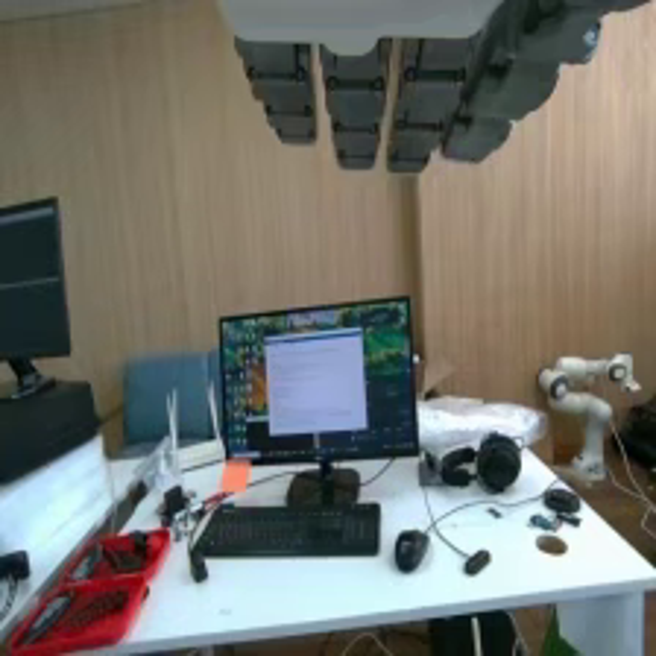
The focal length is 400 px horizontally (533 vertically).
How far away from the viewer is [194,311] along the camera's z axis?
2772 millimetres

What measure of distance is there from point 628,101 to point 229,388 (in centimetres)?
295.0

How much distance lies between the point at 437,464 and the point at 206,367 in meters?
1.870

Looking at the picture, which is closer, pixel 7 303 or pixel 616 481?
pixel 7 303

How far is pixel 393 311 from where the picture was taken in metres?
1.071

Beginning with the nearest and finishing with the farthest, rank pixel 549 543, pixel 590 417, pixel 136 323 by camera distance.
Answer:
1. pixel 549 543
2. pixel 590 417
3. pixel 136 323

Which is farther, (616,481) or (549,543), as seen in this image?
(616,481)

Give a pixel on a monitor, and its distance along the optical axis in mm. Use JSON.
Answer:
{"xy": [317, 385], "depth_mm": 1101}

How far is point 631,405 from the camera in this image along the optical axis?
2.801m

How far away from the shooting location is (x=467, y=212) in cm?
253.7

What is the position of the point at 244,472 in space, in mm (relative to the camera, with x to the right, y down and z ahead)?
(-242, 304, 1105)

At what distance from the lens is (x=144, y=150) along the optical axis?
268.6 centimetres

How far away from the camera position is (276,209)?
8.872 ft

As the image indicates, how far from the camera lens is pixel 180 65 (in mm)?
2635

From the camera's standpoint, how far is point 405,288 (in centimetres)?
276.1

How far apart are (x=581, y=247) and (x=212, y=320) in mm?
2521

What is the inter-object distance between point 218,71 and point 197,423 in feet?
5.712

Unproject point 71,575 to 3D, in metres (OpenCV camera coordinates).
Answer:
(-0.585, 0.421, 0.893)
